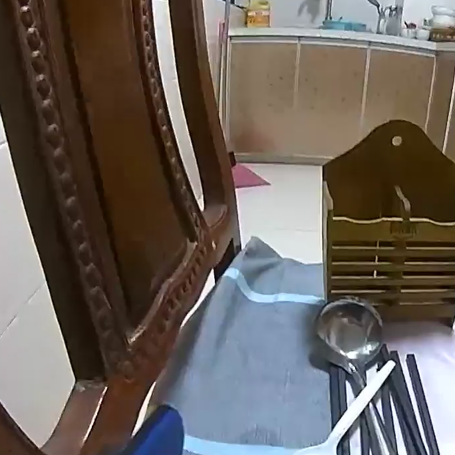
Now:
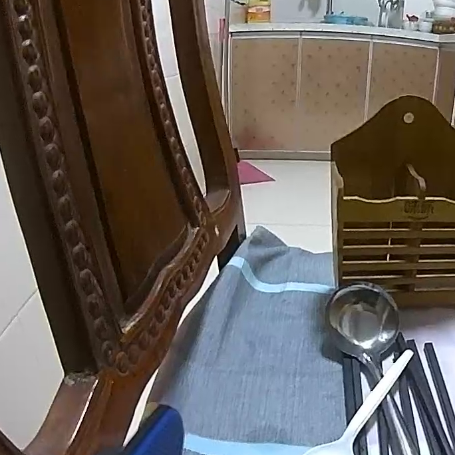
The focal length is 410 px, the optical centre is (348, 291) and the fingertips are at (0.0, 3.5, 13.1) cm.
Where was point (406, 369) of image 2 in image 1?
[388, 379]
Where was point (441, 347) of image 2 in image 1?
[422, 358]
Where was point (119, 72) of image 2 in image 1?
[121, 81]
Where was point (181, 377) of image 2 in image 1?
[180, 382]
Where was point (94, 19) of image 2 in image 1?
[97, 25]
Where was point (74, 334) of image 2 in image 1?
[83, 340]
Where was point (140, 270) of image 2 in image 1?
[143, 282]
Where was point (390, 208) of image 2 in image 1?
[377, 228]
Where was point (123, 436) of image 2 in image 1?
[126, 438]
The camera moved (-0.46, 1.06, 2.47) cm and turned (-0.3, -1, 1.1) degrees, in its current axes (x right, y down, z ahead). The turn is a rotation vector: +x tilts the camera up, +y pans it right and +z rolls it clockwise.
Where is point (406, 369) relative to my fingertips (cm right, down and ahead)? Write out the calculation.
Same point in image 1: (388, 379)
Lens distortion: small
Without the rotation = (388, 379) rotated by (0.3, 1, -1.1) degrees = (397, 376)
Parallax in x = 397 - 406 = -9 px, too small to triangulate
Depth by eye ≈ 34.1 cm
Right of the camera ≈ 4.9 cm
Down from the camera ≈ 6.7 cm
Offset = (right, down, depth) - fingertips = (4.9, 6.7, 34.1) - (0.0, 3.5, 13.1) = (4.9, 3.2, 21.0) cm
Between the fingers? no
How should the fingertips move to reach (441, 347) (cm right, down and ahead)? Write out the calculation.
Same point in image 1: (422, 358)
Lens distortion: too large to triangulate
Depth by eye ≈ 36.5 cm
Right of the camera ≈ 8.5 cm
Down from the camera ≈ 5.1 cm
Offset = (right, down, depth) - fingertips = (8.5, 5.1, 36.5) - (0.0, 3.5, 13.1) = (8.5, 1.6, 23.4) cm
Between the fingers? no
